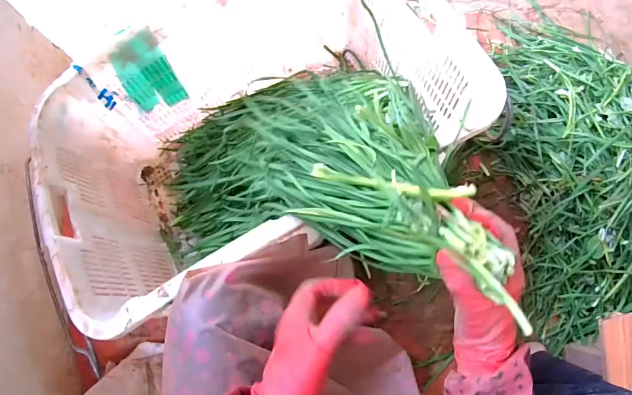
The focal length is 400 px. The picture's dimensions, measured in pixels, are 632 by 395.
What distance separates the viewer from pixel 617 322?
449 millimetres

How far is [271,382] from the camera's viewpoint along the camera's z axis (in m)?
0.299

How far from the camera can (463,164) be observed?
0.815m

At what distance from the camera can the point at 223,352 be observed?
0.375 meters

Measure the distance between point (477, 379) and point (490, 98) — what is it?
361 millimetres

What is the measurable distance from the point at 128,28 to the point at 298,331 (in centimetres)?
59.8

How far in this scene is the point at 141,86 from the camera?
0.730m

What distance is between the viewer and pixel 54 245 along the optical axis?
0.507 meters

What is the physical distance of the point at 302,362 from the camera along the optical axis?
0.953 ft

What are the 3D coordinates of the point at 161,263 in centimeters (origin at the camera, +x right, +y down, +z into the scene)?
(-32.4, 12.4, 78.8)

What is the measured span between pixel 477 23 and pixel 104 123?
0.897 meters

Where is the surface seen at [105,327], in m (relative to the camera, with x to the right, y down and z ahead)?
(-0.282, 0.152, 0.456)

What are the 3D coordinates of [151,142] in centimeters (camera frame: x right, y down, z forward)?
(-38.1, -13.8, 87.6)

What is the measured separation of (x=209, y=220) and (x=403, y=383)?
498 millimetres

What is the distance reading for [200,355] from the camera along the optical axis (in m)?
0.378

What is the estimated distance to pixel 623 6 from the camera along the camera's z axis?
0.895 meters

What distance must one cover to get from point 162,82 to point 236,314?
560 mm

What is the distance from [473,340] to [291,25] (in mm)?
719
